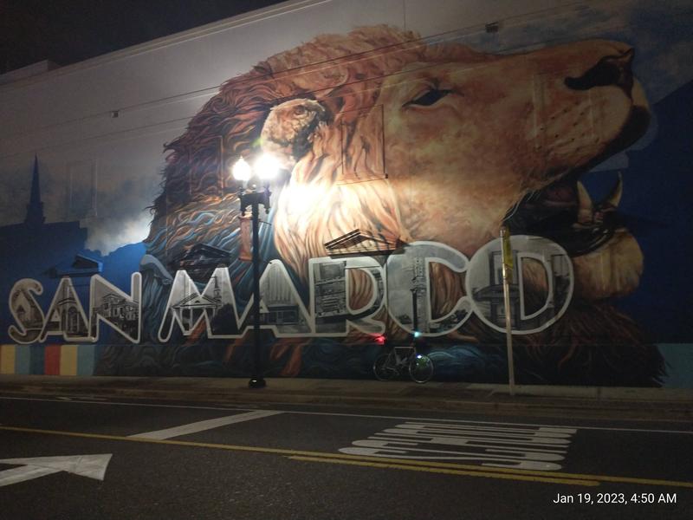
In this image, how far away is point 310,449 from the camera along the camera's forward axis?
6.82 metres

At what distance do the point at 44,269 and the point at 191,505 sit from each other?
16.8 m

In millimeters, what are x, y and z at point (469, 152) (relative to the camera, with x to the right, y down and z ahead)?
(2895, -2527, 13836)

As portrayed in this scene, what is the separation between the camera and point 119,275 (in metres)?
17.8

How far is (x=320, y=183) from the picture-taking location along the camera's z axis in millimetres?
15328

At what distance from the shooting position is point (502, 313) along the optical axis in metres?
13.1

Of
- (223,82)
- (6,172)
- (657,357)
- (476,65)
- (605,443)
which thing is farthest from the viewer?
(6,172)

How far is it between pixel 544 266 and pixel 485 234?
4.89 ft

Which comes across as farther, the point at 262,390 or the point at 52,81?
the point at 52,81

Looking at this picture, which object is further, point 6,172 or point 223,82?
point 6,172

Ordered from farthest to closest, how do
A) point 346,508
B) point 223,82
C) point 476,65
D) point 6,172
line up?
point 6,172
point 223,82
point 476,65
point 346,508

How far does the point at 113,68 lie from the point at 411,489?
17.7 meters

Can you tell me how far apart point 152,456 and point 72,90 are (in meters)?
16.5

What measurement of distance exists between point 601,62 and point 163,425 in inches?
453

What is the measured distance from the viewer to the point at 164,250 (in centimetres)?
1722

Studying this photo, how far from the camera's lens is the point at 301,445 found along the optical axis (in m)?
7.01

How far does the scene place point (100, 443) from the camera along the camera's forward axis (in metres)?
7.39

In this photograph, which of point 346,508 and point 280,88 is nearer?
point 346,508

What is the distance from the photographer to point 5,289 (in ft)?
65.2

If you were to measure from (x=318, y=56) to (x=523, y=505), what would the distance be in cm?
1332

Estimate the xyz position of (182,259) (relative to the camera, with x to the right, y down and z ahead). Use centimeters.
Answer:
(-472, -1, 1683)

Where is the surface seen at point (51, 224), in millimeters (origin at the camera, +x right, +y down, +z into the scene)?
(-9715, -1184, 19297)

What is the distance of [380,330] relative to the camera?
46.7ft
